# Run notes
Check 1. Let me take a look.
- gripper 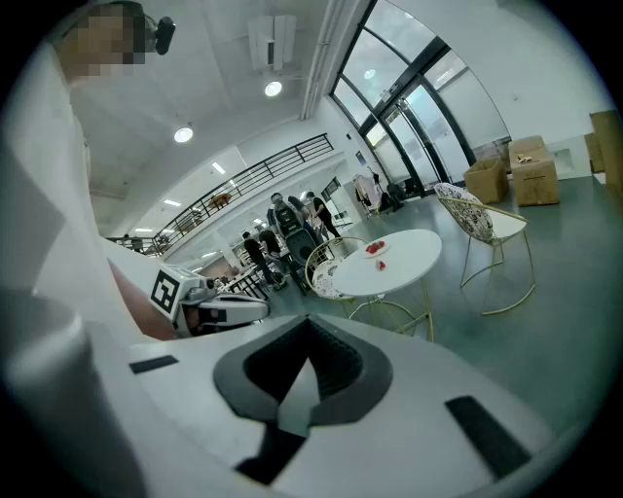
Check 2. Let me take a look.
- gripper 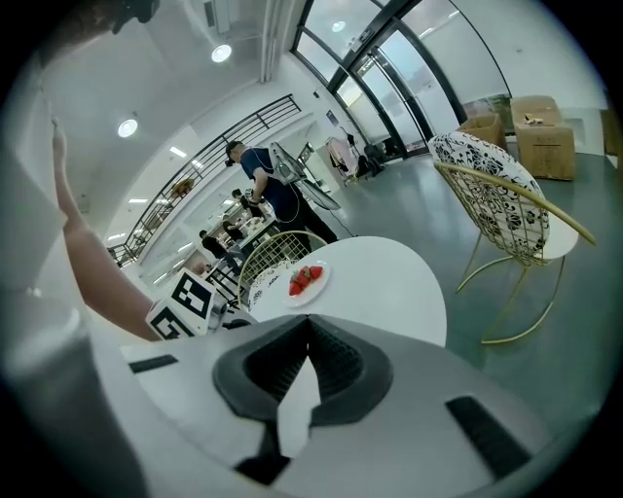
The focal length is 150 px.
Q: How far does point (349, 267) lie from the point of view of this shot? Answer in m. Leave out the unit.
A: 0.32
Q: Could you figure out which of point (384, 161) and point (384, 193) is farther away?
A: point (384, 161)
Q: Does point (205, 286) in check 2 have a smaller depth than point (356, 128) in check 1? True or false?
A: true
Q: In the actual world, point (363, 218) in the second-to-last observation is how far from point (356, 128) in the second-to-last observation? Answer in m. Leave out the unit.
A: 3.08
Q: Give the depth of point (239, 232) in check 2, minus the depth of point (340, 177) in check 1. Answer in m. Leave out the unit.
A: -2.10
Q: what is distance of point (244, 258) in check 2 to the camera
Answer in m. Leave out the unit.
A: 1.94
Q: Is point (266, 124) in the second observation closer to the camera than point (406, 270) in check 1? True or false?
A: false
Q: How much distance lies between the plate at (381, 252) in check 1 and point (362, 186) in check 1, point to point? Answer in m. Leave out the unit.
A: 4.48
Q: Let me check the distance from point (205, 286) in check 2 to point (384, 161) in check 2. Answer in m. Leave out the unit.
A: 4.54
